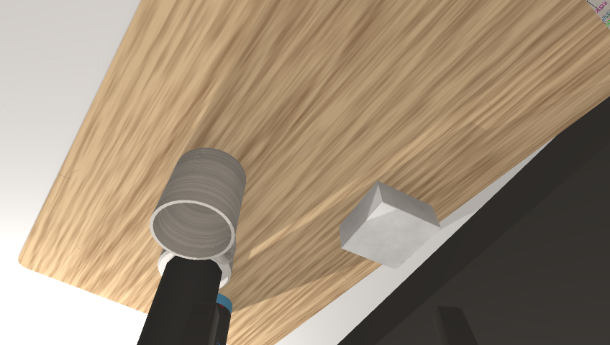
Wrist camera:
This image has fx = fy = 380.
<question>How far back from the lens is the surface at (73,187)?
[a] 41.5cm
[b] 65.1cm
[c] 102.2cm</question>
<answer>a</answer>
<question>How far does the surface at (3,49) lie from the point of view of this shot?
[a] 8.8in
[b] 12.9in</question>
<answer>b</answer>
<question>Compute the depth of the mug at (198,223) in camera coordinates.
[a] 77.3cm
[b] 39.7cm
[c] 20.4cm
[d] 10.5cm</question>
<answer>b</answer>
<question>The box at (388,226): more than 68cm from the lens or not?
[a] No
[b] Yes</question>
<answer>a</answer>
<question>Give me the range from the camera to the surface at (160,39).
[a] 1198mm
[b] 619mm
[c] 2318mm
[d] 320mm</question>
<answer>d</answer>
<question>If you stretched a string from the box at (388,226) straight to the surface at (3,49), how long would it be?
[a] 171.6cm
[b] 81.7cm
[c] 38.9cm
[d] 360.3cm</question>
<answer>c</answer>
